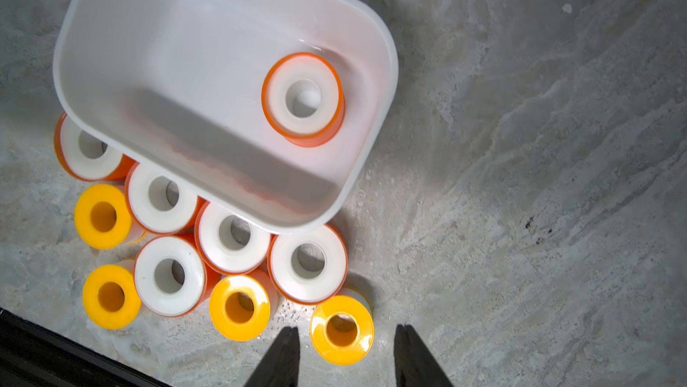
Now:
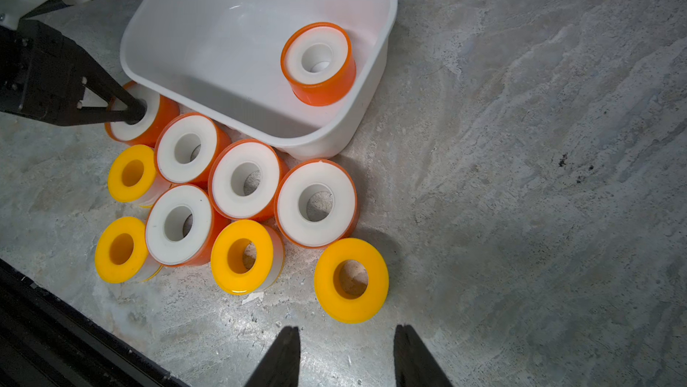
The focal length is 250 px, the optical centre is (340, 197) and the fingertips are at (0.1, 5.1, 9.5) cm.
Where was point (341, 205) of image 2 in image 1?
[333, 264]
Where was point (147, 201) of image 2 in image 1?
[126, 242]
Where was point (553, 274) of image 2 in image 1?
[503, 317]
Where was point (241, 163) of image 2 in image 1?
[227, 216]
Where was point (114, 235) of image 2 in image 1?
[100, 282]
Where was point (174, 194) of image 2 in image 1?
[159, 246]
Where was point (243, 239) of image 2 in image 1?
[239, 292]
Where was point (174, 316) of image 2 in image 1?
[177, 347]
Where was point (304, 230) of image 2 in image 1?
[299, 287]
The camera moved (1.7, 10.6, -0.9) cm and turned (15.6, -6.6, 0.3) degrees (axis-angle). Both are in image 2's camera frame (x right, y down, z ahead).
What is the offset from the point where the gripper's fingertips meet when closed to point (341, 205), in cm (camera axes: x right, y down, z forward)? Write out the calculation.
Same point in image 1: (333, 264)
Lens distortion: small
Corrected for the turn = (333, 264) rotated by (-15.6, 6.6, -0.3) degrees = (364, 345)
Shift in y = 345 - 205 = 140 px
Pixels from centre = 345 - 197 = 148 px
Depth = (focal length * move down - pixels from centre * move ahead) / shift = (250 * 10.6 - 148 * (-0.9)) / 140 = (2650 - (-133.2)) / 140 = 2783.2 / 140 = 19.9 cm
Right of the camera = (x - centre x) * depth / focal length = (341 - 340) * 19.9 / 250 = 0.1 cm
Down from the camera = (y - centre y) * depth / focal length = (205 - 197) * 19.9 / 250 = 0.6 cm
Offset = (right, down, depth) - fingertips = (0.1, 0.6, 19.9) - (0.1, 5.1, 9.5) = (0.0, -4.5, 10.4) cm
Would the fingertips close on that exact spot? no
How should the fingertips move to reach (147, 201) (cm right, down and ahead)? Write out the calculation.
Same point in image 1: (126, 242)
Lens distortion: small
Corrected for the turn = (126, 242) rotated by (-15.6, 6.6, -0.3) degrees = (156, 311)
Shift in y = 311 - 201 = 110 px
Pixels from centre = 311 - 197 = 114 px
Depth = (focal length * move down - pixels from centre * move ahead) / shift = (250 * 10.6 - 114 * (-0.9)) / 110 = (2650 - (-102.6)) / 110 = 2752.6 / 110 = 25.0 cm
Right of the camera = (x - centre x) * depth / focal length = (147 - 340) * 25.0 / 250 = -19.3 cm
Down from the camera = (y - centre y) * depth / focal length = (201 - 197) * 25.0 / 250 = 0.4 cm
Offset = (right, down, depth) - fingertips = (-19.3, 0.4, 25.0) - (0.1, 5.1, 9.5) = (-19.4, -4.7, 15.5) cm
Would the fingertips close on that exact spot? no
